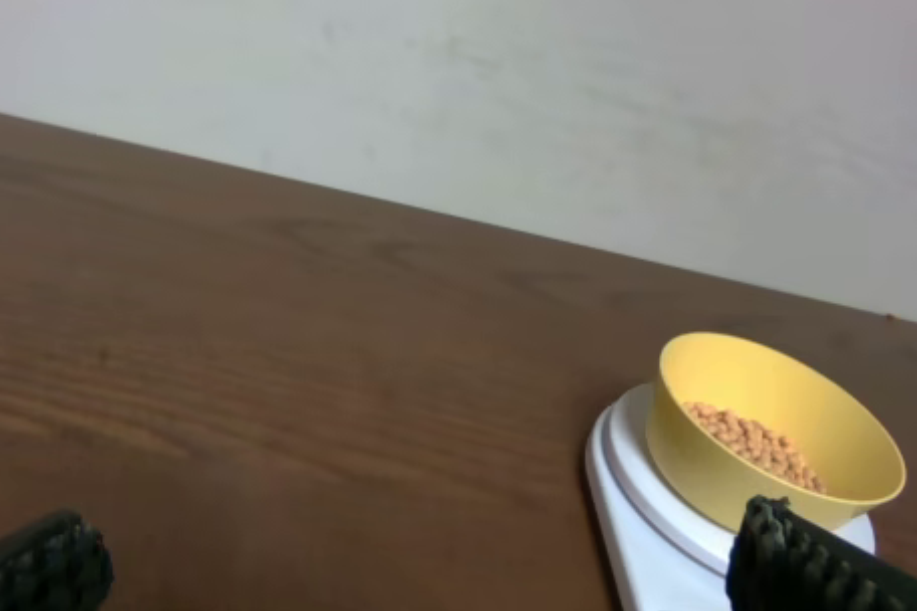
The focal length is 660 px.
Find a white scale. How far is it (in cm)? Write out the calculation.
Pixel: (666, 545)
Opposite edges: (609, 554), (716, 525)
Size in the image = √((716 − 609)² + (554 − 525)²) = 111 px
True size ≈ 5.1 cm
Depth = focal length × true size / size in the image = 660 × 5.1 / 111 = 30.3 cm
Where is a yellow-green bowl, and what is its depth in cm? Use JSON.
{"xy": [720, 370], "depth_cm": 37.0}
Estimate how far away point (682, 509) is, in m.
0.31
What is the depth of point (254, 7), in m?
0.52
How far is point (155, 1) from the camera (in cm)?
51.7
